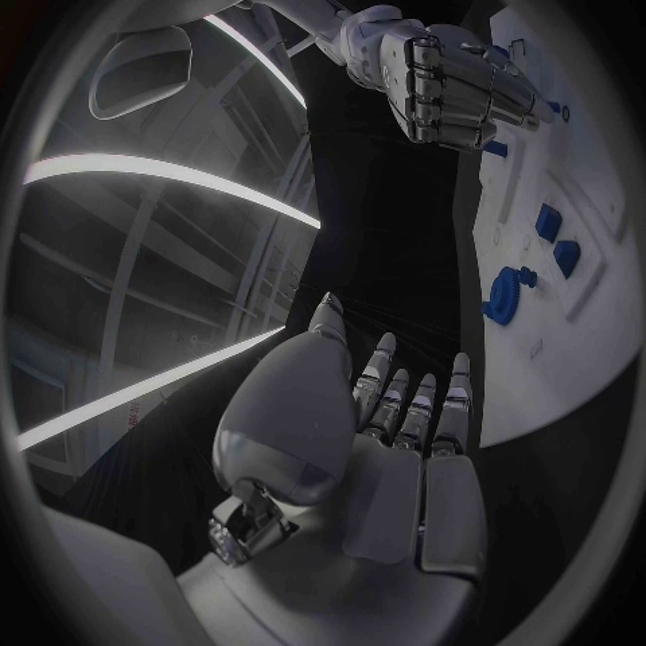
Okay, the point at [191, 260] versus the point at [395, 164]: which one's closer to the camera?
point at [395, 164]
Depth ordering question: the point at [331, 120] in front of the point at [190, 229] relative to the camera?
Yes.
I'd like the distance from the camera to the point at [408, 185]. I need it in centimetres. Digits only.
107.8
